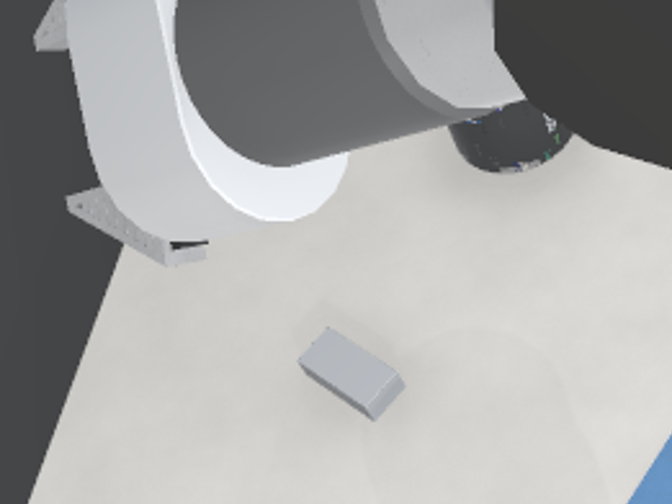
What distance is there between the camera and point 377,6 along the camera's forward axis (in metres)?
0.327

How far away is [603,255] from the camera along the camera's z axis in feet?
2.626

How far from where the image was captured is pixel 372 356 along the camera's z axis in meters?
0.793

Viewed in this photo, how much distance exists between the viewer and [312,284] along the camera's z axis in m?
0.855

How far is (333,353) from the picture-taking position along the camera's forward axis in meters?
0.803

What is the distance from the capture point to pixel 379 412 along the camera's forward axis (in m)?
0.787

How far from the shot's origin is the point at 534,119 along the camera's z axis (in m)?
0.818

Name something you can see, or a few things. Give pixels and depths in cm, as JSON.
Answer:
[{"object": "block", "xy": [351, 374], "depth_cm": 79.1}]
